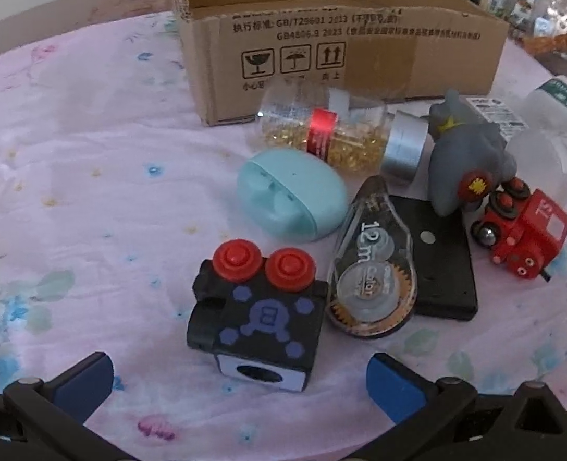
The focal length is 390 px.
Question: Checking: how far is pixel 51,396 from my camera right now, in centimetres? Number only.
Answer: 8.4

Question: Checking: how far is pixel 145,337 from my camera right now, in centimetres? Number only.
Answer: 15.2

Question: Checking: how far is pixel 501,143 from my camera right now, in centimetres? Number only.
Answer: 18.2

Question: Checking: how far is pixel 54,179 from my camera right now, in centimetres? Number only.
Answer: 21.0

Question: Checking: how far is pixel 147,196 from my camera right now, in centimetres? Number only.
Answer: 20.5

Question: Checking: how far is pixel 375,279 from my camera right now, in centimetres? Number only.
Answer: 15.7

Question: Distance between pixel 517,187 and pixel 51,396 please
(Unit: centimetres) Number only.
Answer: 22.6

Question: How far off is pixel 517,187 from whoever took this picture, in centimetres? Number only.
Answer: 18.3

